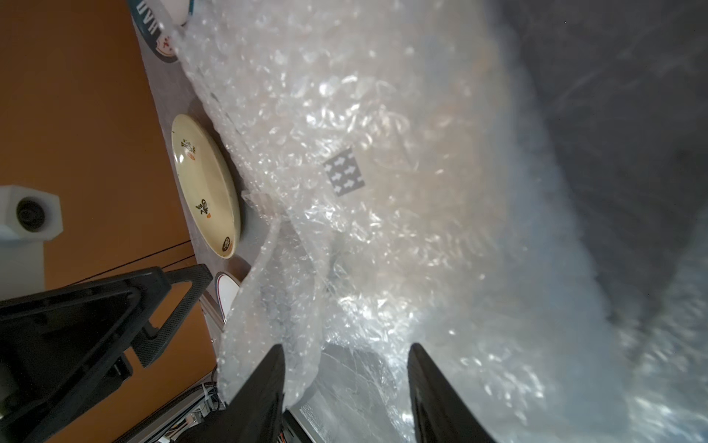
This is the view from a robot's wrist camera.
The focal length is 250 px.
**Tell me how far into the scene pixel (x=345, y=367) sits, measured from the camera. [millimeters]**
217 millimeters

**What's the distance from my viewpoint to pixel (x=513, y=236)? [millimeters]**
96 millimeters

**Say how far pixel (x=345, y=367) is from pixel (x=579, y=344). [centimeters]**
17.1 centimeters

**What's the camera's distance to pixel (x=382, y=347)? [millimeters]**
171 millimeters

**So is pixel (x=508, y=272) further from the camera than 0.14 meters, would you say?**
no

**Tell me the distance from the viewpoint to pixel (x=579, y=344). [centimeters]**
9.3 centimeters

